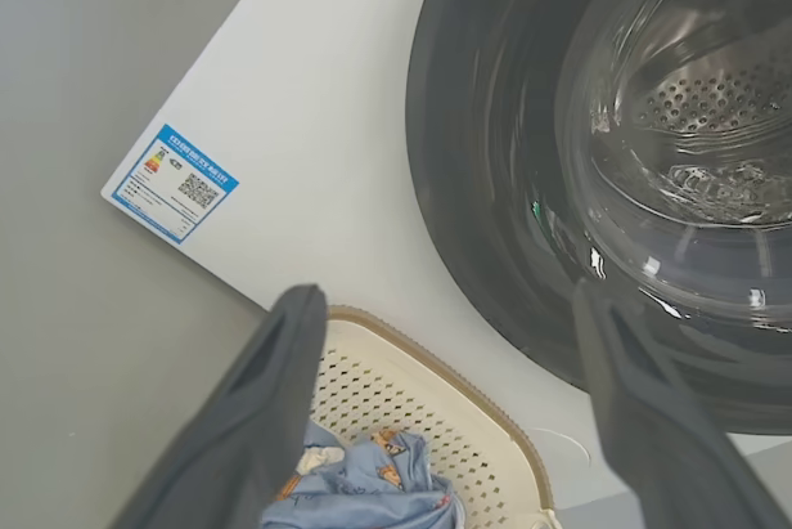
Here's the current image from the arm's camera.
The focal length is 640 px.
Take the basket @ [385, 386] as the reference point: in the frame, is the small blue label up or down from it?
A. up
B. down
A

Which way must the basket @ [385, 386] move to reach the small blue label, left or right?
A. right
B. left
B

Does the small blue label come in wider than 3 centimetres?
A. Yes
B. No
A

